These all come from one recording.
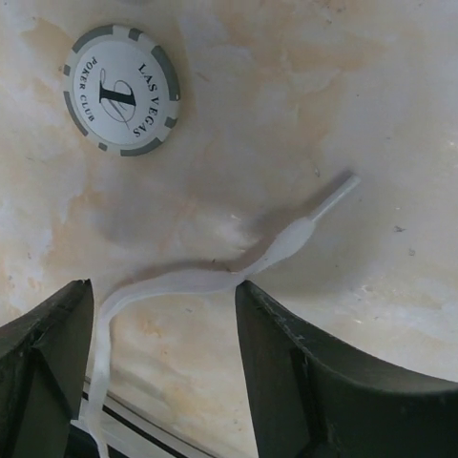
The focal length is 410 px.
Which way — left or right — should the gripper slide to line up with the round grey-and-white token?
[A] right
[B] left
[B] left
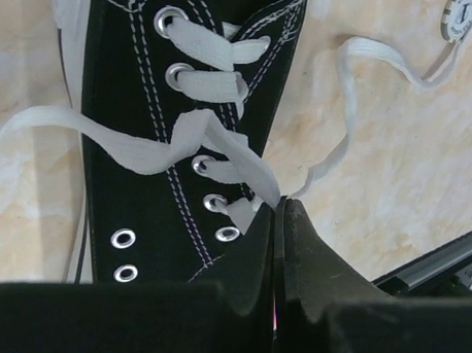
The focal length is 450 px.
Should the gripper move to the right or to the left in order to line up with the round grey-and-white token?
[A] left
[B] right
[B] right
